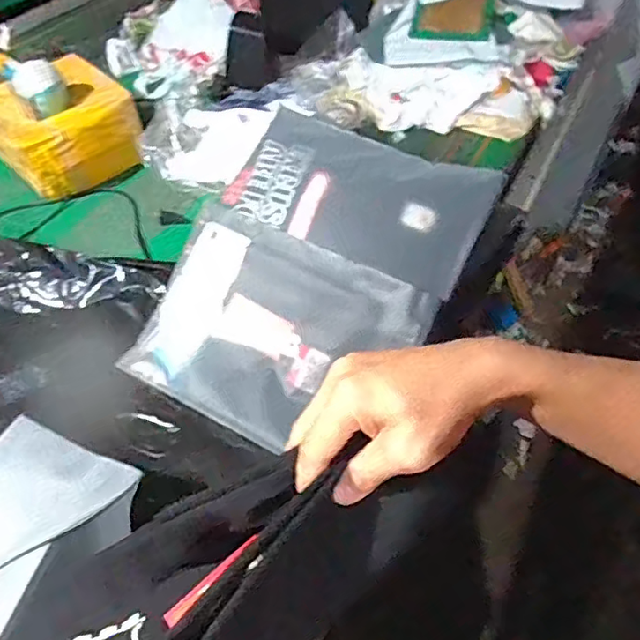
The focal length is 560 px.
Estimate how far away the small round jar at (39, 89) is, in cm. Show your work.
Edge pixels: (23, 62), (58, 113)
Real size ≈ 10.0 cm
Apparent size = sqrt((58 - 23)^2 + (113 - 62)^2) = 62 px
Depth = focal length * real size / apparent size = 560 * 10.0 / 62 = 90.3 cm
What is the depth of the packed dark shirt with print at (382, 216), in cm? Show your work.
Edge pixels: (258, 144), (477, 239)
Real size ≈ 30.0 cm
Apparent size = sqrt((477 - 258)^2 + (239 - 144)^2) = 239 px
Depth = focal length * real size / apparent size = 560 * 30.0 / 239 = 70.3 cm
